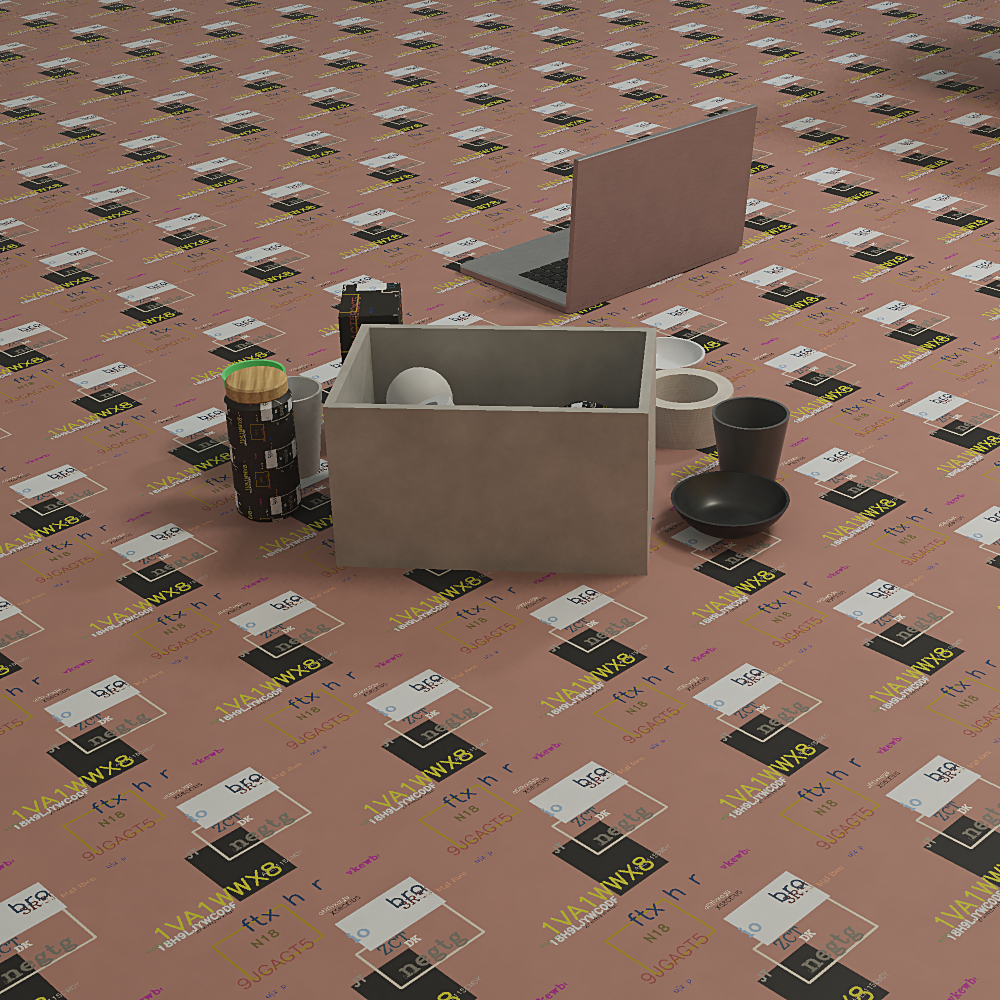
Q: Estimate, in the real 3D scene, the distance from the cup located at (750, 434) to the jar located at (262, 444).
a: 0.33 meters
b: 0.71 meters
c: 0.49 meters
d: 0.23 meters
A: c
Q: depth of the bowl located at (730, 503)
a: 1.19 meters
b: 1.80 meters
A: b
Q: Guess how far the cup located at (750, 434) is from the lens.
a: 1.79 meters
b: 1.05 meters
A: a
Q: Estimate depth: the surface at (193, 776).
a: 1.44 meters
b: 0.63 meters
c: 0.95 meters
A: a
